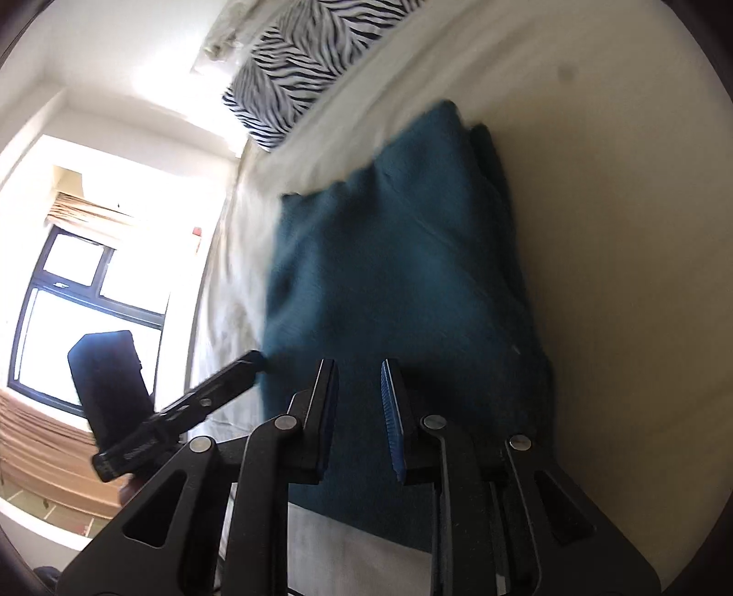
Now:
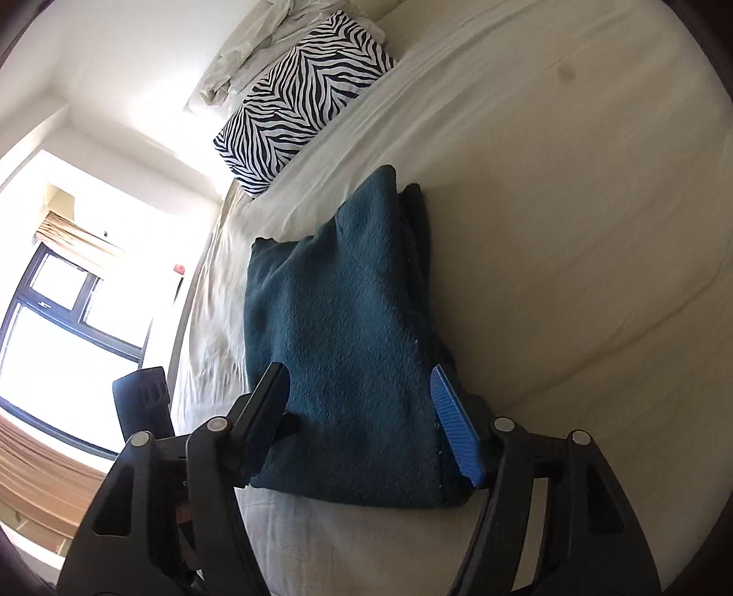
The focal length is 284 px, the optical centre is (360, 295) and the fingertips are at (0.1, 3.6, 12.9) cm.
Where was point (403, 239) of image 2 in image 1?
[488, 194]
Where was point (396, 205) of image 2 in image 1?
[468, 147]
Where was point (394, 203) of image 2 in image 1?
[465, 144]
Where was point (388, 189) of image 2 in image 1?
[453, 127]
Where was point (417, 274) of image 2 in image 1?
[510, 245]
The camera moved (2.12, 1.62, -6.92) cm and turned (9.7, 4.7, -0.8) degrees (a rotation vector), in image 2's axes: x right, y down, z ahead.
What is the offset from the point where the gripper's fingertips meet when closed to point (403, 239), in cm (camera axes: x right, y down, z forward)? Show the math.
Match in image 1: (488, 194)
Lens distortion: too large to triangulate
Depth by eye ≈ 23.7 cm
Right of the camera ≈ 3.7 cm
Down from the camera ≈ -4.8 cm
Offset = (right, down, depth) − fingertips = (3.7, -4.8, 23.7) − (0.1, 3.6, 12.9) = (3.6, -8.4, 10.8) cm
If I closed now, would that point be between the fingertips? no
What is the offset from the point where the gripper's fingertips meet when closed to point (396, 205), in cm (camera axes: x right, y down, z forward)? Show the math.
Match in image 1: (468, 147)
Lens distortion: too large to triangulate
Depth by eye ≈ 24.8 cm
Right of the camera ≈ 3.3 cm
Down from the camera ≈ -8.3 cm
Offset = (right, down, depth) − fingertips = (3.3, -8.3, 24.8) − (0.1, 3.6, 12.9) = (3.2, -11.9, 11.9) cm
If I closed now, would that point be between the fingertips? no
